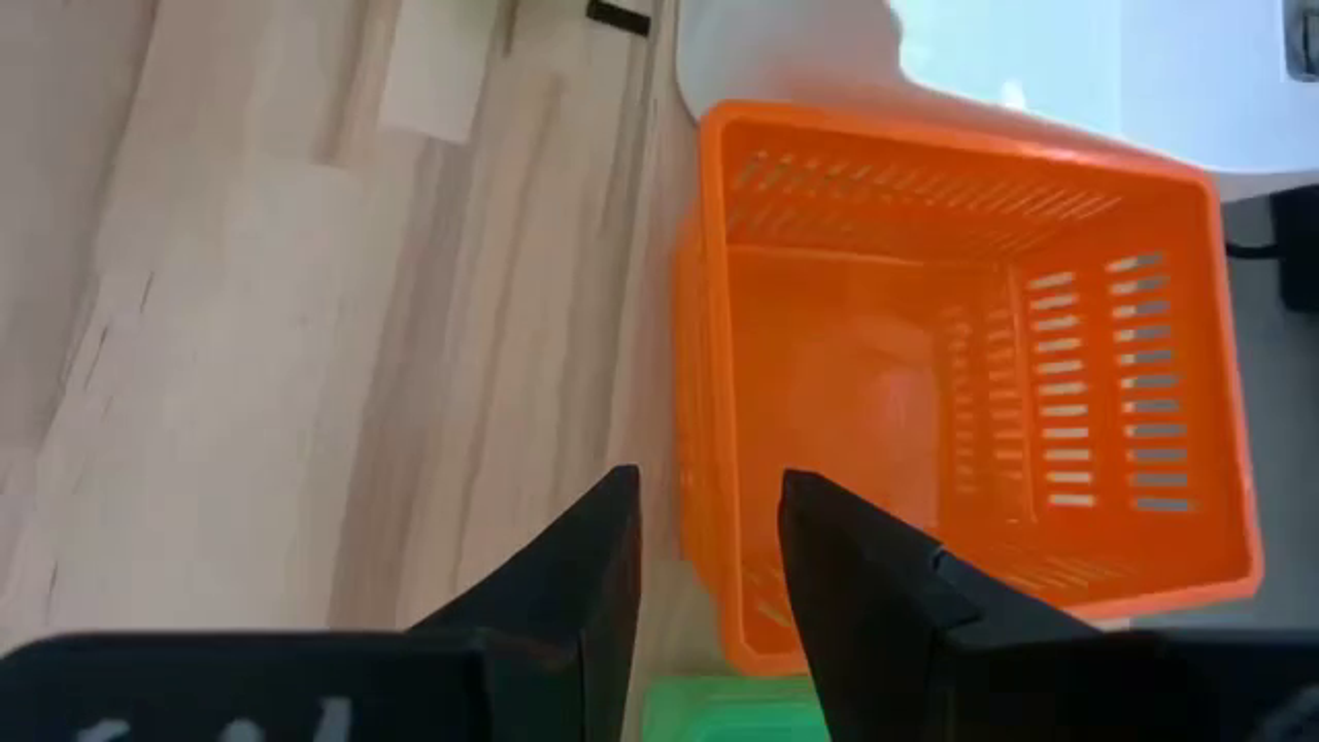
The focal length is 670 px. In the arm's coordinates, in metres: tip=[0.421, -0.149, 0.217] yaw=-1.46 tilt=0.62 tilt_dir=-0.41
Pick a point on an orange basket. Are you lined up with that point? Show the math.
Orange basket: at (955, 312)
Where the gripper would land if lowered vertically: (523, 487)
Gap right in the image: about 0.235 m
Gap up in the image: about 0.098 m
Image right, in the arm's axes = (cos(yaw), sin(yaw)) = (cos(-1.46), sin(-1.46)) = (0.111, -0.994)
Image up, in the arm's axes = (-sin(yaw), cos(yaw)) = (0.994, 0.111)
Move = gap right * image right + gap up * image up = 0.235 * (0.111, -0.994) + 0.098 * (0.994, 0.111) = (0.123, -0.223) m
New position = tip + move = (0.421, -0.149) + (0.123, -0.223) = (0.544, -0.372) m
Distance to move = sqrt(0.123^2 + (-0.223)^2) = 0.255 m
Lined up (within 0.02 m)? 0.255 >= 0.02, so no
